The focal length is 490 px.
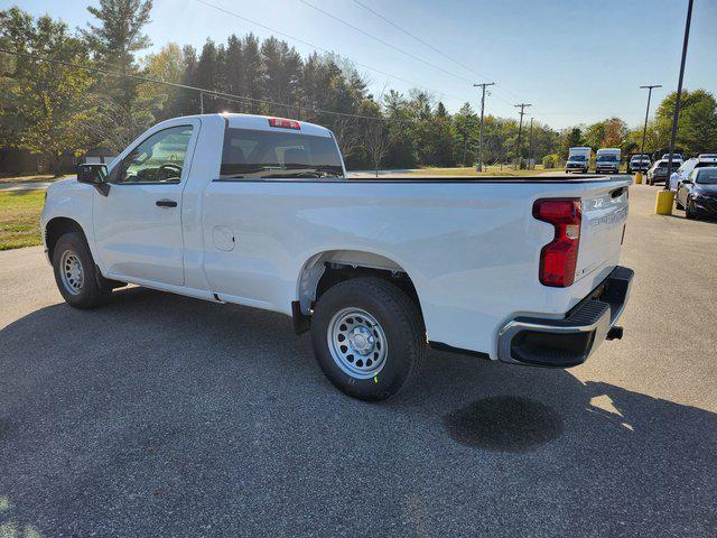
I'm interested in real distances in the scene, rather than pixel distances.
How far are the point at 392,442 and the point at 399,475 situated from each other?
339mm

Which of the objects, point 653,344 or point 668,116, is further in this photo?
point 668,116

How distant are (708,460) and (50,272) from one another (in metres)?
8.13

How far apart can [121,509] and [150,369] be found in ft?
5.74

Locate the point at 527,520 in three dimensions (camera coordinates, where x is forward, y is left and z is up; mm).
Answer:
(2355, -806, -1203)

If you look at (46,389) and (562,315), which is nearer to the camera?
(562,315)

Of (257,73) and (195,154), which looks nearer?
(195,154)

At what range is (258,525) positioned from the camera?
2.33 metres

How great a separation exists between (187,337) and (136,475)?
218 cm

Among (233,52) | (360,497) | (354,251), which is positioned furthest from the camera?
(233,52)

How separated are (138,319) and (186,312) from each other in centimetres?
51

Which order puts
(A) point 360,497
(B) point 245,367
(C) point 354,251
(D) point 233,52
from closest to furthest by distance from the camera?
(A) point 360,497
(C) point 354,251
(B) point 245,367
(D) point 233,52

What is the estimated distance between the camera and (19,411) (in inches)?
133

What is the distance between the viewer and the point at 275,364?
419cm

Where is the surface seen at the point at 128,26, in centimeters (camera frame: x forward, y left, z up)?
(4275, 1998, 2105)

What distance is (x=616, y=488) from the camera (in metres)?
2.59

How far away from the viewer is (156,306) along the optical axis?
577cm

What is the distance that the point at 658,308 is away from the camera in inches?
229

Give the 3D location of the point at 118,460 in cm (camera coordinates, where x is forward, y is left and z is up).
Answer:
(283, 138, -110)

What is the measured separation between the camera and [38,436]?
307 cm

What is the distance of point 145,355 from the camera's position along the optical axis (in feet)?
14.2

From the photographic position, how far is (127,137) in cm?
3450

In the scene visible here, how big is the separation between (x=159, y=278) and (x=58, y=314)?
67.2 inches
